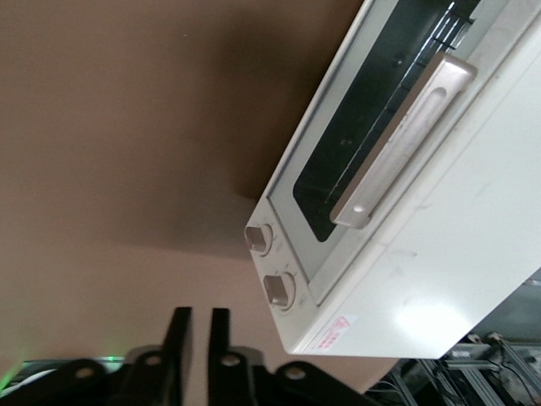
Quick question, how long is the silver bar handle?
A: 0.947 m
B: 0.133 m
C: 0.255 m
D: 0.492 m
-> B
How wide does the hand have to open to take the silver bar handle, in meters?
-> 0.025 m.
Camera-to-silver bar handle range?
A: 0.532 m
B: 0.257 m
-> B
